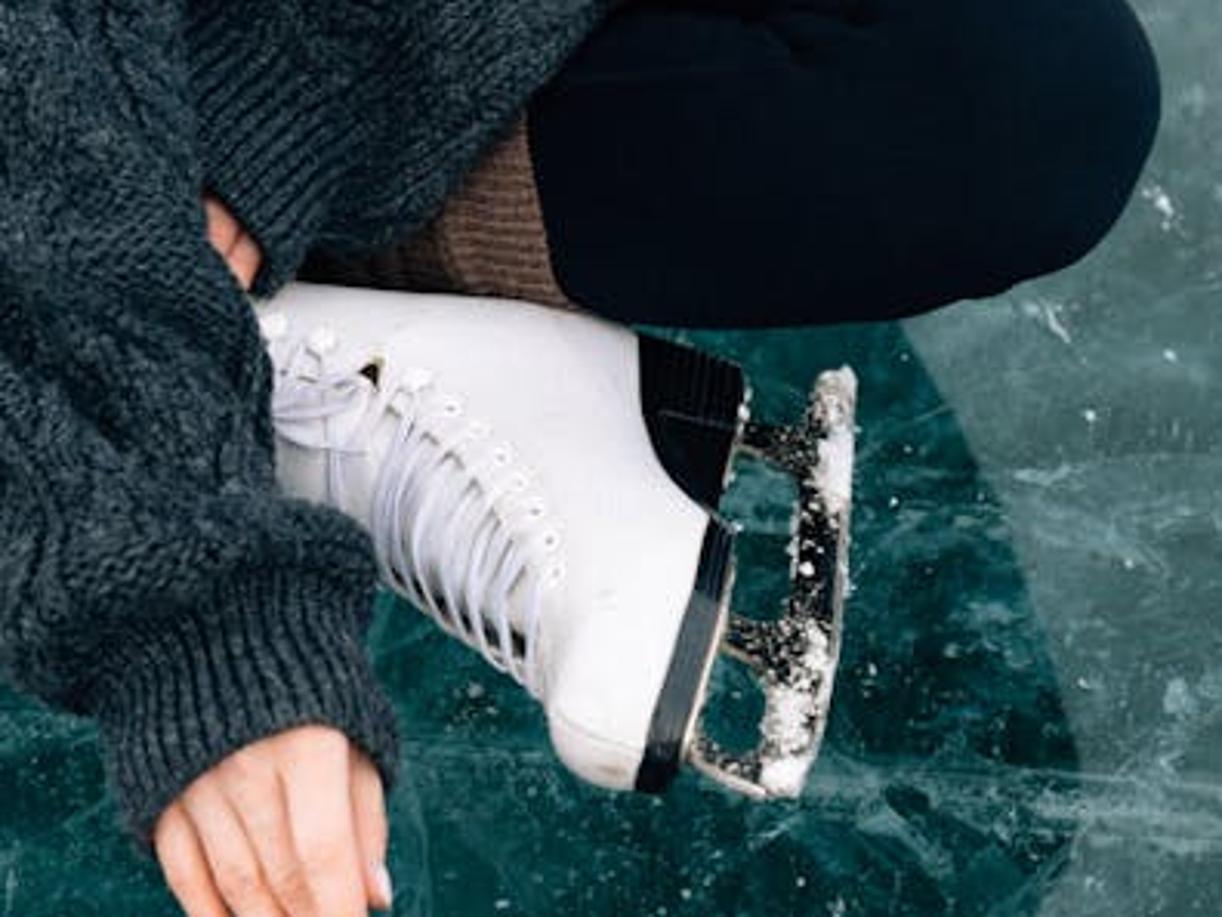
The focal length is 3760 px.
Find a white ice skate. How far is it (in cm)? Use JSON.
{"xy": [572, 514], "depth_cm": 147.5}
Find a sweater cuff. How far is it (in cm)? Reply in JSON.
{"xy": [239, 690], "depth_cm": 129.4}
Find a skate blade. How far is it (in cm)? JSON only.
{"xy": [806, 609], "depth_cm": 152.3}
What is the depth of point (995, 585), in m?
1.615
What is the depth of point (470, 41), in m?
1.478
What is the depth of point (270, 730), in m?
1.284
